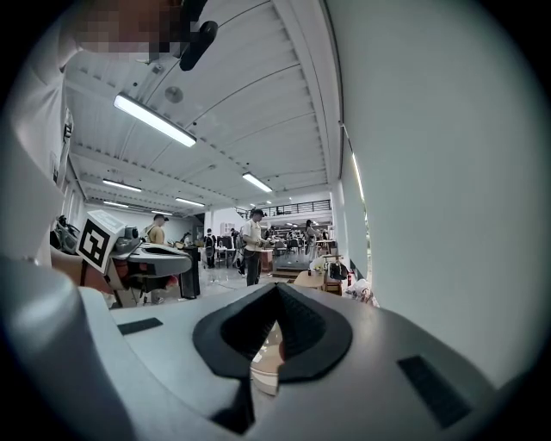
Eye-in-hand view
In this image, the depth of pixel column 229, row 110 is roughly 140.9 cm.
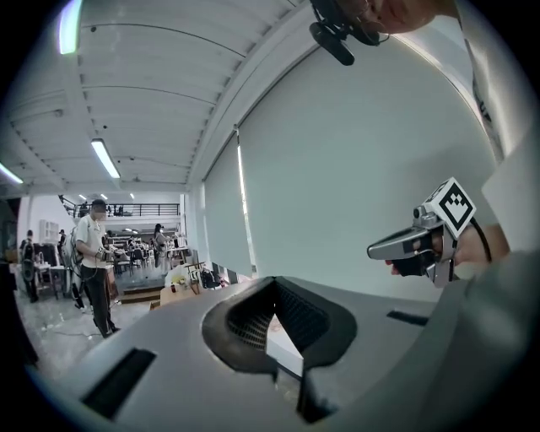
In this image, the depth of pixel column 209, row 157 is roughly 212.8 cm.
